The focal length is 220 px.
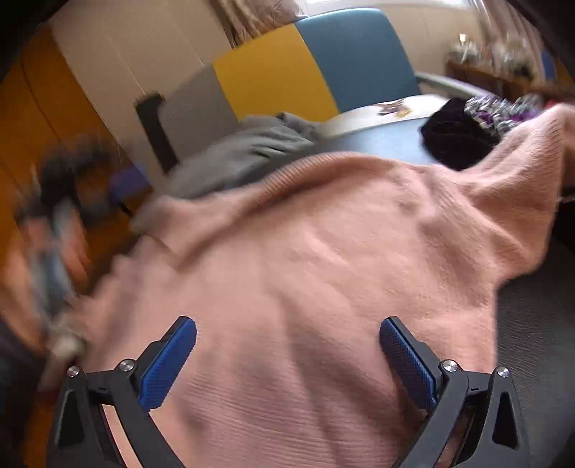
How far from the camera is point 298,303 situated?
0.168 meters

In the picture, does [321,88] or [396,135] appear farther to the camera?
[321,88]

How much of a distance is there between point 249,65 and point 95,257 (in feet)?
3.876

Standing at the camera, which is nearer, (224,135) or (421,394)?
(421,394)

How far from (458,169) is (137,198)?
1527 mm

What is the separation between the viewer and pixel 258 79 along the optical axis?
66.4 centimetres

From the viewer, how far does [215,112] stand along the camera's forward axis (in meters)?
0.790

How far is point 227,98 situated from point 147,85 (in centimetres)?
64.6

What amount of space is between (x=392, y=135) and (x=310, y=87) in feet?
1.885

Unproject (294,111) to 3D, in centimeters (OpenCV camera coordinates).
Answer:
(2.9, -53.7, 73.8)

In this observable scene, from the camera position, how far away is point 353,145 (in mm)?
317

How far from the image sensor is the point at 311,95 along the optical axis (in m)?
0.688

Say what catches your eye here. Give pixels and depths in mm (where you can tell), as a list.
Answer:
- grey garment [244, 155]: 643 mm
- pink knit sweater [323, 269]
- dark table [531, 323]

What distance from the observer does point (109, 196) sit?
974 millimetres

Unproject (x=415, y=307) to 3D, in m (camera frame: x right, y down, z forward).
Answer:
(0.087, 0.038, 0.129)

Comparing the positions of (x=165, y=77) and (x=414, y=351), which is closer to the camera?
(x=414, y=351)

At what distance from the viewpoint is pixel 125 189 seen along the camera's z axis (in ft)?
3.573

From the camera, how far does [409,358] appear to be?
81mm
